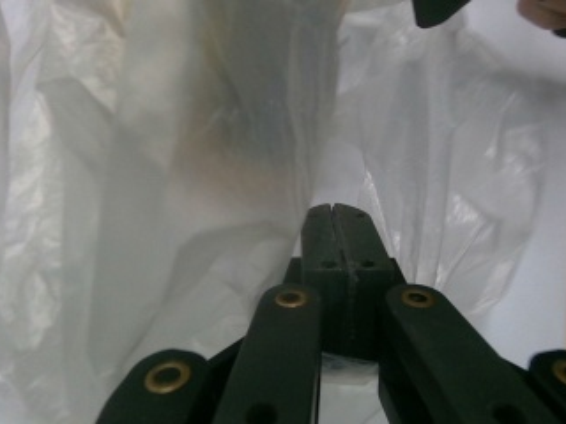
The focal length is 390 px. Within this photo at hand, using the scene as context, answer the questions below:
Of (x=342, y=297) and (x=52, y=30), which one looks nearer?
(x=342, y=297)

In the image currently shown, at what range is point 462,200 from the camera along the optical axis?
0.730 ft

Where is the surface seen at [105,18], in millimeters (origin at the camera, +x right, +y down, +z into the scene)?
(-111, -121, 242)

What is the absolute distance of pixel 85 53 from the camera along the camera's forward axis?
0.730ft

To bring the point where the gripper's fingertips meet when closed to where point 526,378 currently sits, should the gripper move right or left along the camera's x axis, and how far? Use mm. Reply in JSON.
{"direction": "right", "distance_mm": 24}

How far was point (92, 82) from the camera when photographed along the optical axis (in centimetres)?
21.3

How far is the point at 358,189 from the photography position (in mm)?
212

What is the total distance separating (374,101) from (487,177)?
0.084m

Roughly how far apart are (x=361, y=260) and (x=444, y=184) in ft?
0.556

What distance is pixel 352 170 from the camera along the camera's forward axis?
0.214m

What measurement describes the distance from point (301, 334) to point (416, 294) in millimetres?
25

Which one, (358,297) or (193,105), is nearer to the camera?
(358,297)

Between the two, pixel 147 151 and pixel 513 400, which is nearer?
pixel 513 400

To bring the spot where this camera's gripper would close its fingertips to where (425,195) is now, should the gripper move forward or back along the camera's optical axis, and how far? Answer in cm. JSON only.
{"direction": "forward", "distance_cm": 11.1}

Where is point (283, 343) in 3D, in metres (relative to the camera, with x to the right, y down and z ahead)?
(0.000, 0.020, 0.060)

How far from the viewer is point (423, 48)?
284 mm

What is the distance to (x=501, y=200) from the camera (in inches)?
8.77

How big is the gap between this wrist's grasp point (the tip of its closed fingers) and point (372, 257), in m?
0.031

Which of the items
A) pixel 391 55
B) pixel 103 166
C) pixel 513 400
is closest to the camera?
pixel 513 400

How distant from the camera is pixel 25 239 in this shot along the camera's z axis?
162 millimetres

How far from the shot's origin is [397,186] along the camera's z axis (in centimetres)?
22.0

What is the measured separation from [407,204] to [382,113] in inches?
2.35

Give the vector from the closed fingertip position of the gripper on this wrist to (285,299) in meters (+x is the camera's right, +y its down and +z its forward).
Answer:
(-0.013, 0.009, -0.041)

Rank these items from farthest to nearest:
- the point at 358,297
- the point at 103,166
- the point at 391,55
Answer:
the point at 391,55 > the point at 103,166 > the point at 358,297

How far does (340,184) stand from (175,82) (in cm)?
10.9

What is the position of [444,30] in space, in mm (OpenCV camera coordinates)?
(135, -151, 313)
